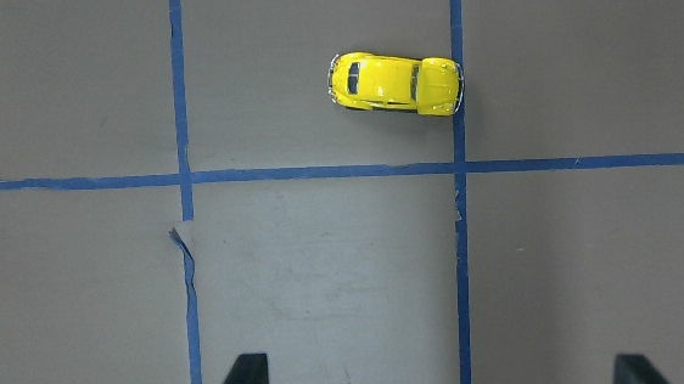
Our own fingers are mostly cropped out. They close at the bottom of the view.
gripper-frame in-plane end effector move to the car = 3 cm to the left, 9 cm up.
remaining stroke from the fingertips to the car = 30 cm.
